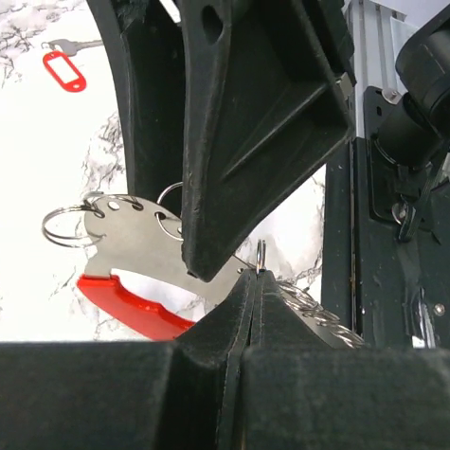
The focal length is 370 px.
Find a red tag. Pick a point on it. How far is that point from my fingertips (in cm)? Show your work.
Where the fingertips would meet: pixel (258, 278), depth ≈ 14.9 cm
Red tag: pixel (58, 63), depth ≈ 34.7 cm
Forward = object depth − fingertip depth = 34.7 − 14.9 = 19.8 cm
Right of the fingertips ≈ -19.8 cm
Down from the fingertips ≈ -17.8 cm
Total distance = √(forward² + right² + down²) = √(19.8² + (-19.8)² + (-17.8)²) = 33.2 cm
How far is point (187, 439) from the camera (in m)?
0.046
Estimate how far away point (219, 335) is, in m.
0.083
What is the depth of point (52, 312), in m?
0.246
